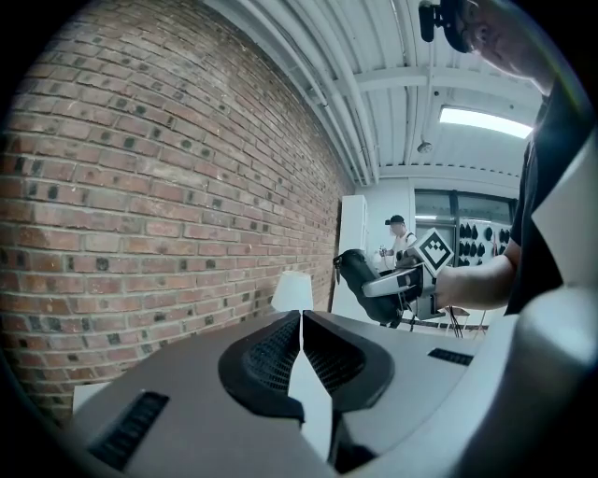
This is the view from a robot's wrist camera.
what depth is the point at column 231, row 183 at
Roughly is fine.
546mm.
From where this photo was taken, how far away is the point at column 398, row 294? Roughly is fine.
226mm.
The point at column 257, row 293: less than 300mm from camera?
No.
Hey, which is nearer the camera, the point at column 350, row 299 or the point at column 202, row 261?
The point at column 202, row 261.
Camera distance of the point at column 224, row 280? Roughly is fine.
548mm.
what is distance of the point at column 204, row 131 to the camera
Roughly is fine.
405mm.
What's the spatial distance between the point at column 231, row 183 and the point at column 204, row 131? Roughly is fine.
241mm.
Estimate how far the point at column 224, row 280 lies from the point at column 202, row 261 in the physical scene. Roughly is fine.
131mm.
